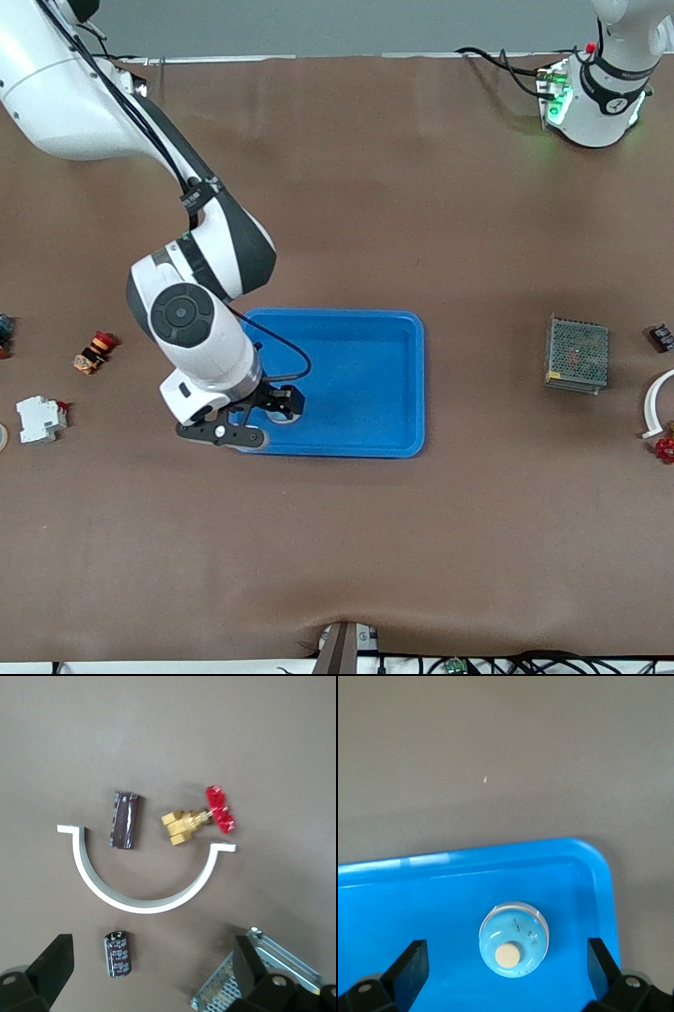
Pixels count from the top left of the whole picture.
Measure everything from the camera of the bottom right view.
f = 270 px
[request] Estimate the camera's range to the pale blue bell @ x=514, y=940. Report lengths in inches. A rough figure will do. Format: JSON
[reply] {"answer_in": 9}
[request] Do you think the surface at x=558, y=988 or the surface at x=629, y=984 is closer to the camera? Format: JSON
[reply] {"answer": "surface at x=629, y=984"}
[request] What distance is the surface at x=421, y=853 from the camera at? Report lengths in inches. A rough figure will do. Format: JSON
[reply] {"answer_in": 11}
